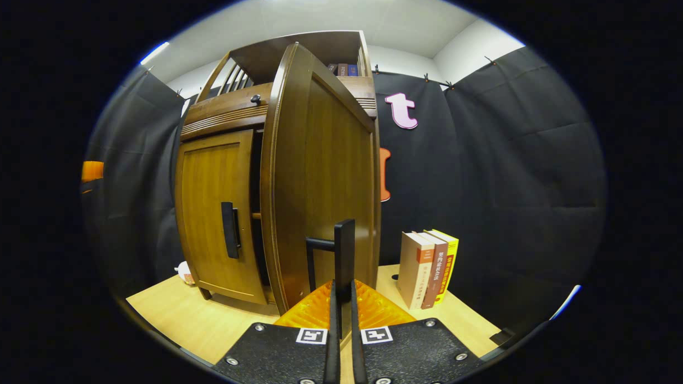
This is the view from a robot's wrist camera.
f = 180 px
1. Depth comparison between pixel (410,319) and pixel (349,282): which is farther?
pixel (349,282)
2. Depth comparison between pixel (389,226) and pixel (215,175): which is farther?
pixel (389,226)
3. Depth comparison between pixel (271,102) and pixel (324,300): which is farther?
pixel (271,102)
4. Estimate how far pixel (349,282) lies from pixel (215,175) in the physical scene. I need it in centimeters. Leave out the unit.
43.7
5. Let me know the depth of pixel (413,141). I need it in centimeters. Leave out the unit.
96.1
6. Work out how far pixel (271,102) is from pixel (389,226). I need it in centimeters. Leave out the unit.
93.5
